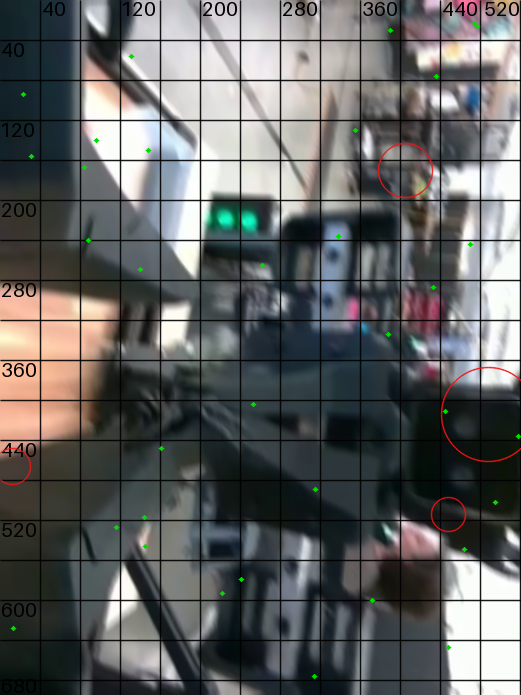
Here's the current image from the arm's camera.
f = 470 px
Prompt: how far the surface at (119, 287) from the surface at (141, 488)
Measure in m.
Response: 0.03

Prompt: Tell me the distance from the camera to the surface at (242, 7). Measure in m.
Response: 2.63

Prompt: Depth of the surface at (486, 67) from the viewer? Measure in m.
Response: 5.01

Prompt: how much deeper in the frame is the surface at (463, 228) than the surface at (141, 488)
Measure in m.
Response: 5.03

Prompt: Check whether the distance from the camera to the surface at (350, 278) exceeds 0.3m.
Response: No

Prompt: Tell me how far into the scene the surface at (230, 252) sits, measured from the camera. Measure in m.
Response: 2.08

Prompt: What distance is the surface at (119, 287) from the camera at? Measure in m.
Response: 0.08

